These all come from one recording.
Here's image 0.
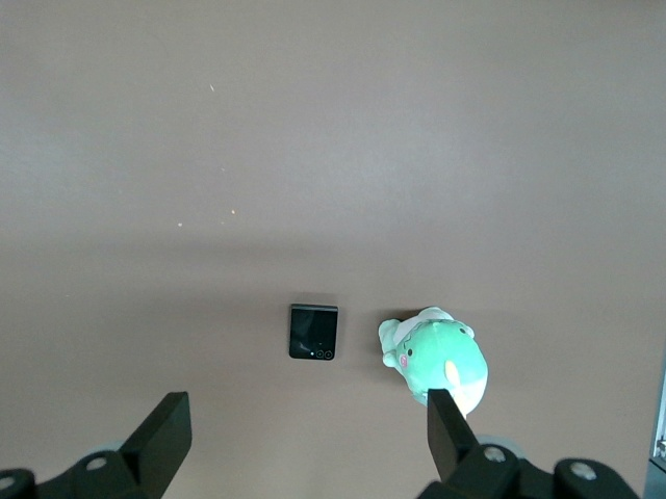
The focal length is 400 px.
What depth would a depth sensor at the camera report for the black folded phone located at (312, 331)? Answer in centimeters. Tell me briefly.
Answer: It's about 61.0 centimeters away.
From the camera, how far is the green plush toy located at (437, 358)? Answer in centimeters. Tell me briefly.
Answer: It's 44.8 centimeters away.
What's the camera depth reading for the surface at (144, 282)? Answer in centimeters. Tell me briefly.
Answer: Roughly 60.7 centimeters from the viewpoint.
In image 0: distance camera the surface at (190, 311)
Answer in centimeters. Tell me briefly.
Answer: Close to 61.5 centimeters.
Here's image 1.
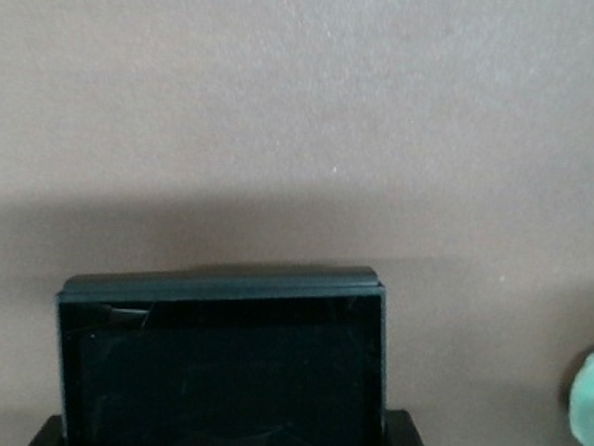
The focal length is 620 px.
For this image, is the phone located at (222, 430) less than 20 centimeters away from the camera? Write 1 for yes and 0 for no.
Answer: 1
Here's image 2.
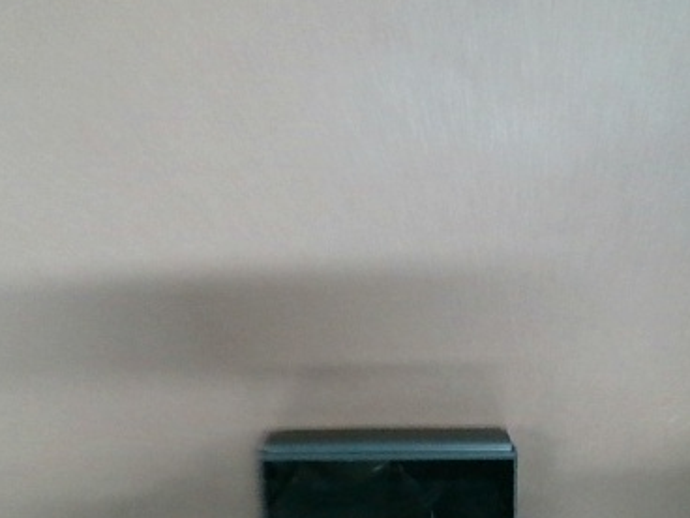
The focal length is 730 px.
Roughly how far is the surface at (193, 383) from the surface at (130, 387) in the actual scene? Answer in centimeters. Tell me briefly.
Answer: Just about 1.9 centimeters.
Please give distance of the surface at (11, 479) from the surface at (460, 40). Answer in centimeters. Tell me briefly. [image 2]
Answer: Approximately 18.3 centimeters.
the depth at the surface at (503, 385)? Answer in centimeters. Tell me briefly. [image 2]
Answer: Its depth is about 20.4 centimeters.
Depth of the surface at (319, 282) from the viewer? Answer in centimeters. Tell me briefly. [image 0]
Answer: The depth is 61.3 centimeters.
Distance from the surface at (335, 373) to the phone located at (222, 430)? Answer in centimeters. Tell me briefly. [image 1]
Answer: It comes to 2.8 centimeters.
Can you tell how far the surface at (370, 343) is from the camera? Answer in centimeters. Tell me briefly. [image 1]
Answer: Approximately 13.8 centimeters.
